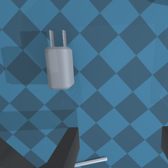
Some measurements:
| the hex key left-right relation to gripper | left |
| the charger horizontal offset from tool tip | 0.057 metres left |
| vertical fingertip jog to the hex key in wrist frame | 0.063 metres down |
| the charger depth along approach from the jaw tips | 0.014 metres |
